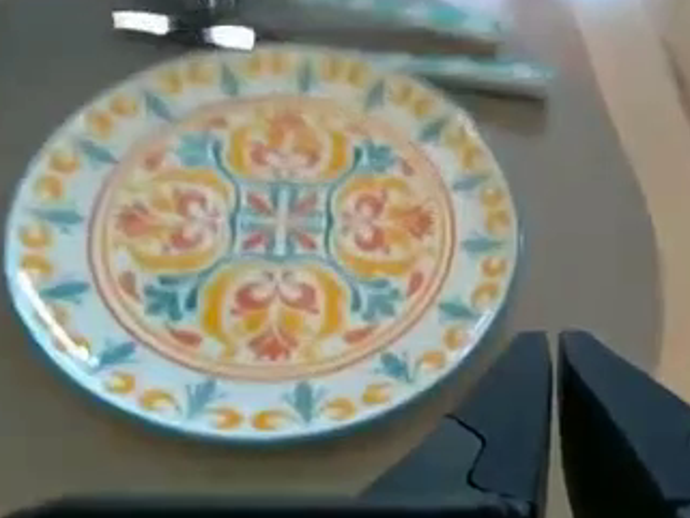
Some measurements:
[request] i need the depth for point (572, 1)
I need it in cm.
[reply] 44.3 cm
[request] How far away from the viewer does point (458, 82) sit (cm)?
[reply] 38.3 cm
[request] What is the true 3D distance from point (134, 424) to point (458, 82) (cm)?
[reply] 23.8 cm
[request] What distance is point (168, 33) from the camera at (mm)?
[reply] 396 mm
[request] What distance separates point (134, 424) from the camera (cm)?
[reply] 26.8 cm
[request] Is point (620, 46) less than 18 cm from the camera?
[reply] no
